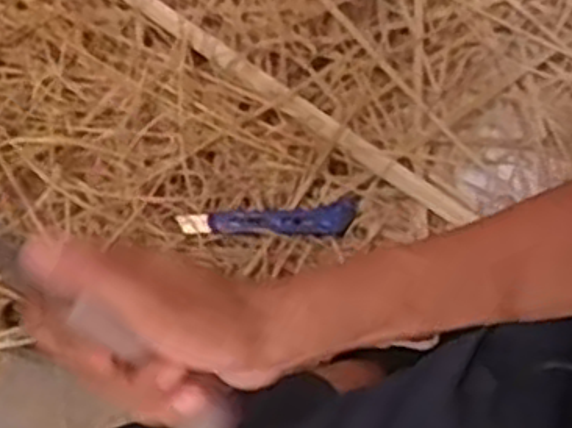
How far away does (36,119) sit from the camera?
3.120ft

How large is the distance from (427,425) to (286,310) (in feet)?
0.562

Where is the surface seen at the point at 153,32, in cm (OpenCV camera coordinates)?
(-13.1, -18.0, 98.7)

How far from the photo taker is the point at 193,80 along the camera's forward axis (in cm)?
97.2

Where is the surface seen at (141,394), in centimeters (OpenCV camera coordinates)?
(-7.0, 8.7, 48.0)

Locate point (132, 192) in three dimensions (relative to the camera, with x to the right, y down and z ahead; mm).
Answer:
(-145, -20, 934)

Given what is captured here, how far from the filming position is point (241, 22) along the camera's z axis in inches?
39.47

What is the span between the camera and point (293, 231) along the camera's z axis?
963mm

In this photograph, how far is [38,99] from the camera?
95.8cm

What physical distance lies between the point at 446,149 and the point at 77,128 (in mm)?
361

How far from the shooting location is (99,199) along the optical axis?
3.065 ft

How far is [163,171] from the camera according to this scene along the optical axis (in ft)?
3.100

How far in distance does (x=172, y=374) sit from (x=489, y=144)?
2.107 feet

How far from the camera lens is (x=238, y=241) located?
965 mm

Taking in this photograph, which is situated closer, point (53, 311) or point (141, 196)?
point (53, 311)

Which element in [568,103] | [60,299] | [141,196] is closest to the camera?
[60,299]

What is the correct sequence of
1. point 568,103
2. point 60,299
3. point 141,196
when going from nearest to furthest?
1. point 60,299
2. point 141,196
3. point 568,103

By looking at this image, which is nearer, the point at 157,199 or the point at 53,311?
the point at 53,311

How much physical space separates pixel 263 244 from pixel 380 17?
10.57 inches

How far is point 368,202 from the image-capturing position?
98.3 cm

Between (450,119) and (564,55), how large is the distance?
13.3cm

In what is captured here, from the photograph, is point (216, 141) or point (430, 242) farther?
point (216, 141)

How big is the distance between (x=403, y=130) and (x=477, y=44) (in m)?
0.127
